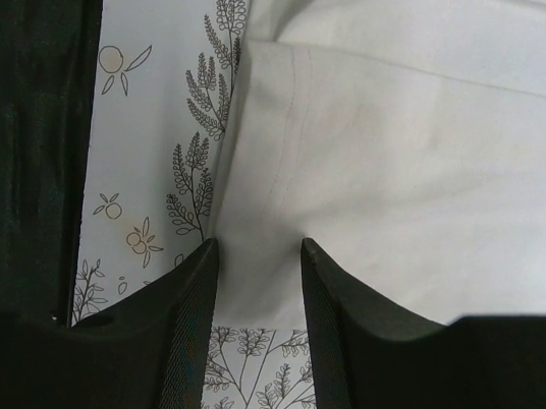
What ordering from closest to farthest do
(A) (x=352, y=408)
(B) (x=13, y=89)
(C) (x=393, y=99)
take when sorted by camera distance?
(A) (x=352, y=408) < (B) (x=13, y=89) < (C) (x=393, y=99)

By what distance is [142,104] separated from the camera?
135 mm

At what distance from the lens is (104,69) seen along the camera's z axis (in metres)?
0.13

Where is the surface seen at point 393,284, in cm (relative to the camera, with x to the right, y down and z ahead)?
(5.1, 3.4, 17.1)

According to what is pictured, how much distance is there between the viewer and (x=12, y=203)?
135mm

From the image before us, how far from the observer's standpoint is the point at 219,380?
0.17 meters

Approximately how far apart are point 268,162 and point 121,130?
0.171 ft

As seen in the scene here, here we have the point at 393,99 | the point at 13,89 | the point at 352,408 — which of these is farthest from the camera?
the point at 393,99

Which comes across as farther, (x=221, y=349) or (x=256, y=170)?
(x=221, y=349)

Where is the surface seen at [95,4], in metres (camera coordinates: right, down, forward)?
(-0.057, -0.064, 0.124)

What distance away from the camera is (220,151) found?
0.14m

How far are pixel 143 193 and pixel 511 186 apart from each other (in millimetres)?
151

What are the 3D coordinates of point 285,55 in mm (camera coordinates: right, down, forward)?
(4, -51, 135)

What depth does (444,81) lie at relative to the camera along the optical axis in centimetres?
15.3

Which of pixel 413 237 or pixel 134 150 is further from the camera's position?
pixel 413 237

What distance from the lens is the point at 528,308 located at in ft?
0.63

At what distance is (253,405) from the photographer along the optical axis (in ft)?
0.58

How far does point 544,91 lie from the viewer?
0.532 feet

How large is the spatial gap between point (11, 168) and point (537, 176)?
8.12 inches

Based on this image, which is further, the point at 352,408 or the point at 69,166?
the point at 69,166

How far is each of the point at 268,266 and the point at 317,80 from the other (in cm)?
7.1

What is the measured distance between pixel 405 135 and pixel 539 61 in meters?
0.06
